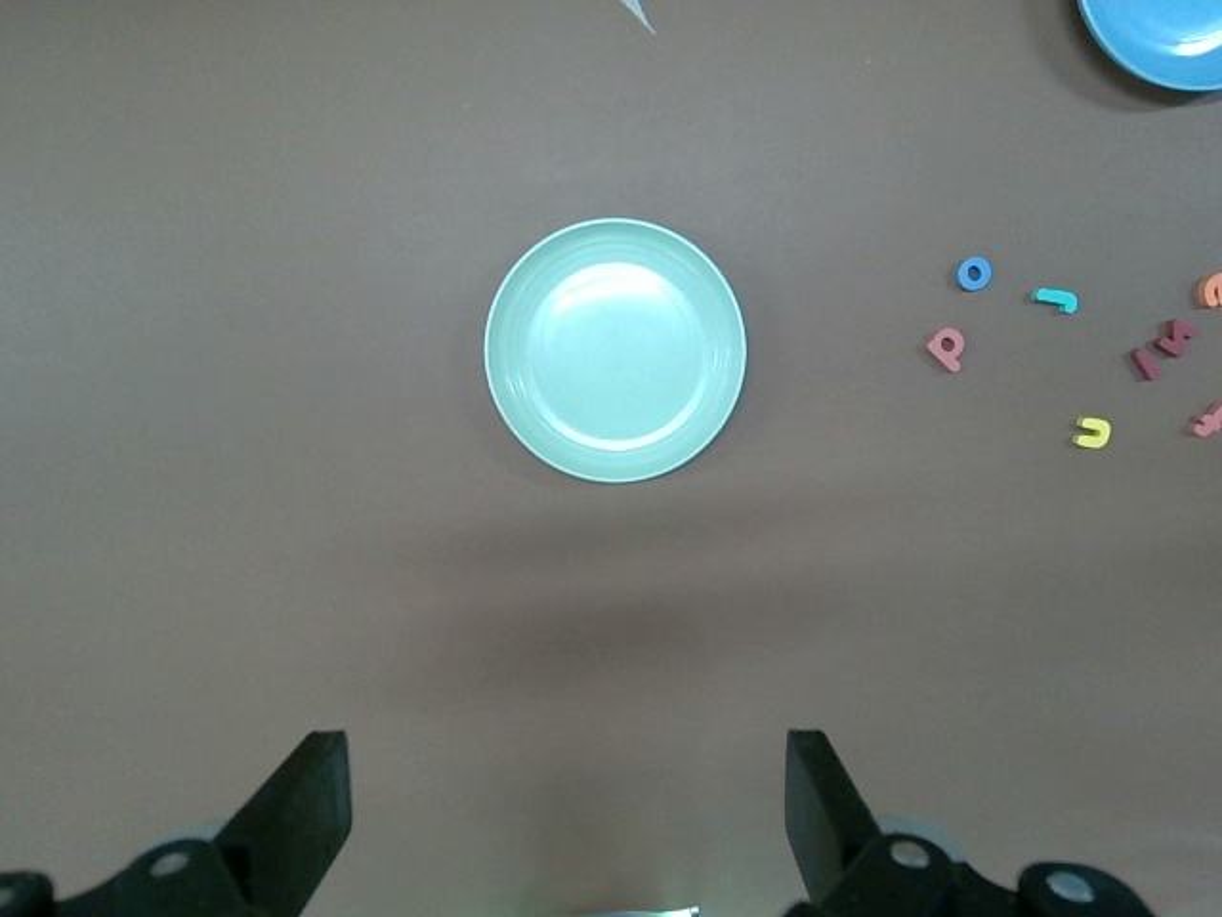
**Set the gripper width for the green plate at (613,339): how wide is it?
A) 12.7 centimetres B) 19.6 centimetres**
B)

